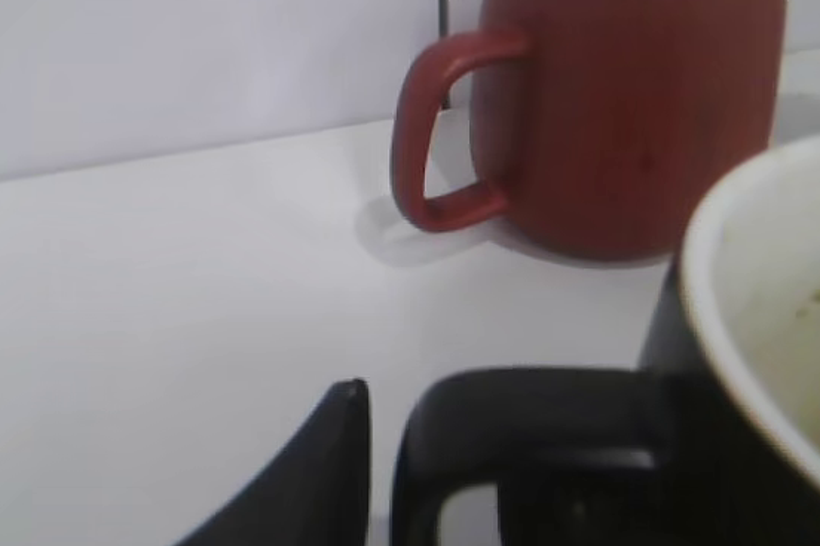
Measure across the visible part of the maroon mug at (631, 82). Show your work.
Real size ≈ 10.1 cm
Edge pixels: (420, 55), (775, 101)
Size in pixels = √((775 − 420)² + (101 − 55)²) = 358 px
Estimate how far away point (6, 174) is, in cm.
27.4
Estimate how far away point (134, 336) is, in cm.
20.1
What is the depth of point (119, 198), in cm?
25.9
